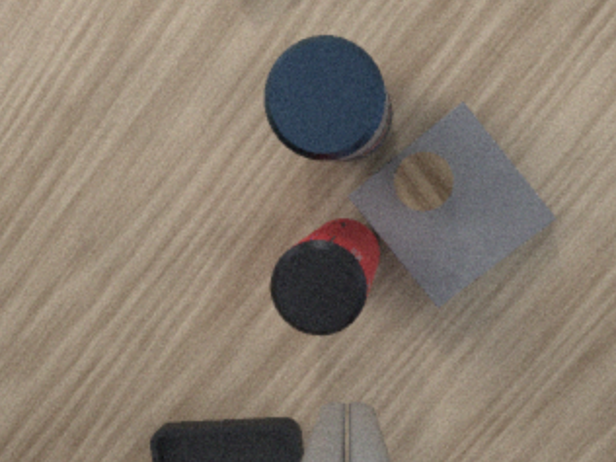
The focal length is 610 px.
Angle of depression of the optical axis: 78 degrees
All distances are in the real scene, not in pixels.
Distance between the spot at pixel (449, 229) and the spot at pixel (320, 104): 6 in
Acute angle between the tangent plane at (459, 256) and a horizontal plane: 0 degrees
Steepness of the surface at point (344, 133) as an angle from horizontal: 1 degree
